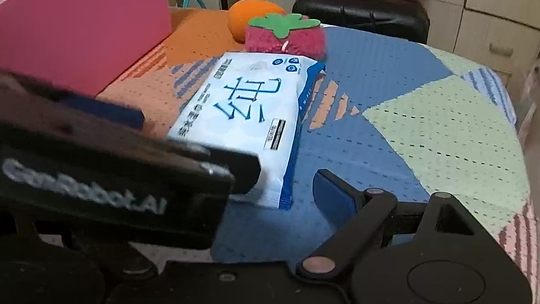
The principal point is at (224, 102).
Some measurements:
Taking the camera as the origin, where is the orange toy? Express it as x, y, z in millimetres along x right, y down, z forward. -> (18, -87, 273)
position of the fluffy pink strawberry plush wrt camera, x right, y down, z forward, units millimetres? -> (36, -55, 236)
